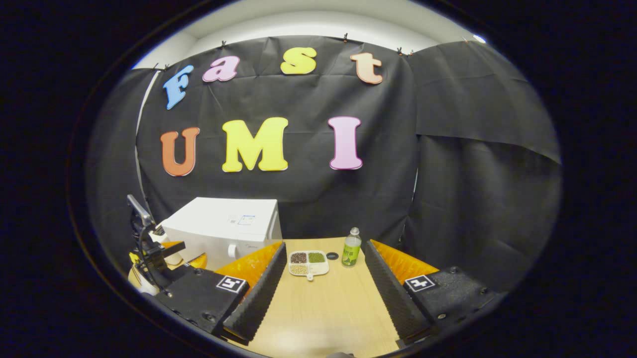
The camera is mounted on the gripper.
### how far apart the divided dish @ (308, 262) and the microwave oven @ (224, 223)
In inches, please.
14.4 inches

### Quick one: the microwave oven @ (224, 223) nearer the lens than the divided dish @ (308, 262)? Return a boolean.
true

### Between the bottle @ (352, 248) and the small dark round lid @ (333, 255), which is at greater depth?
the small dark round lid

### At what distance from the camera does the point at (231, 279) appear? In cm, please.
6.6 centimeters

